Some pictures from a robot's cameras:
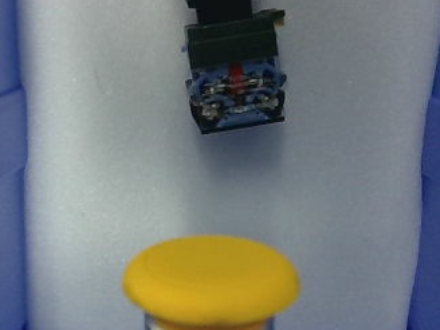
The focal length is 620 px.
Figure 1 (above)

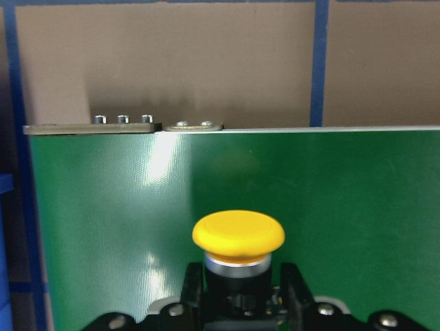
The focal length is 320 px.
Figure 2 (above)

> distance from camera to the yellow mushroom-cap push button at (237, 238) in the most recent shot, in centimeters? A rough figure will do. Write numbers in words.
thirteen centimetres
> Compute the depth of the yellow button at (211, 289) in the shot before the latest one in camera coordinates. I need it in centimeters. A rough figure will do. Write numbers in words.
thirteen centimetres
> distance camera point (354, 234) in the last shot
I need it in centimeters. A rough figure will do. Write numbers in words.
twenty centimetres
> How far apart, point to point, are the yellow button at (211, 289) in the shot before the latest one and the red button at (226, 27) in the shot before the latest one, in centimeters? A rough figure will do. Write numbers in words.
twelve centimetres
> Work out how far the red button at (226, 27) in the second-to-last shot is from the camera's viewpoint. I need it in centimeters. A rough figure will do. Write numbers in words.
twenty-three centimetres
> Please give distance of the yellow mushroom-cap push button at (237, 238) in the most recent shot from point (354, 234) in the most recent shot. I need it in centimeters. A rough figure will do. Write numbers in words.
ten centimetres
